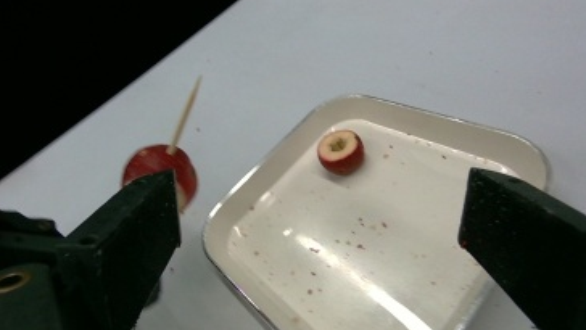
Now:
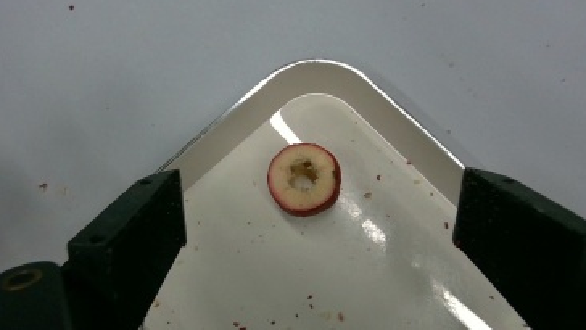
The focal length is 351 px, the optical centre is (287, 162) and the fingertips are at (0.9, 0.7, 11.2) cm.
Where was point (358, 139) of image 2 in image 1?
[374, 133]
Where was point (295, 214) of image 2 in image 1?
[340, 174]
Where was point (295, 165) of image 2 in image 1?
[332, 143]
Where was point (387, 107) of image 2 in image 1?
[388, 107]
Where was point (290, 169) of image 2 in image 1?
[330, 146]
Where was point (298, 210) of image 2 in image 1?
[337, 161]
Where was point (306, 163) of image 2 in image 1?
[338, 142]
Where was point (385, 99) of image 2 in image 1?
[385, 103]
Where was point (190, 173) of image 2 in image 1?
[271, 175]
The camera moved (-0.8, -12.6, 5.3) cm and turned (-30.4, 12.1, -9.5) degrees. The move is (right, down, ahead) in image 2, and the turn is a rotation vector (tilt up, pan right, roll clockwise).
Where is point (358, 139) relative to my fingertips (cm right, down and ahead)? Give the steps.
Same point in image 1: (374, 133)
Lens distortion: small
With the camera's turn undone = (374, 133) rotated by (30.4, -12.1, 9.5) degrees = (328, -67)
Disparity in y = -67 - 139 = -206 px
Pixels from centre = -67 - 162 = -229 px
Depth = (focal length * move down - pixels from centre * move ahead) / disparity = (351 * (-12.6) - (-229) * 5.3) / (-206) = (-4422.6 - (-1213.7)) / (-206) = -3208.9 / (-206) = 15.6 cm
Right of the camera = (x - centre x) * depth / focal length = (358 - 287) * 15.6 / 351 = 3.2 cm
Down from the camera = (y - centre y) * depth / focal length = (139 - 162) * 15.6 / 351 = -1.0 cm
Offset = (right, down, depth) - fingertips = (3.2, -1.0, 15.6) - (0.9, 0.7, 11.2) = (2.3, -1.7, 4.4) cm
Between the fingers? no
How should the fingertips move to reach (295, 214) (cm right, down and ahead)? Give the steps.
Same point in image 1: (340, 174)
Lens distortion: small
With the camera's turn undone = (340, 174) rotated by (30.4, -12.1, 9.5) degrees = (280, -23)
Disparity in y = -23 - 214 = -237 px
Pixels from centre = -23 - 162 = -185 px
Depth = (focal length * move down - pixels from centre * move ahead) / disparity = (351 * (-12.6) - (-185) * 5.3) / (-237) = (-4422.6 - (-980.5)) / (-237) = -3442.1 / (-237) = 14.5 cm
Right of the camera = (x - centre x) * depth / focal length = (295 - 287) * 14.5 / 351 = 0.3 cm
Down from the camera = (y - centre y) * depth / focal length = (214 - 162) * 14.5 / 351 = 2.1 cm
Offset = (right, down, depth) - fingertips = (0.3, 2.1, 14.5) - (0.9, 0.7, 11.2) = (-0.6, 1.4, 3.3) cm
Between the fingers? no
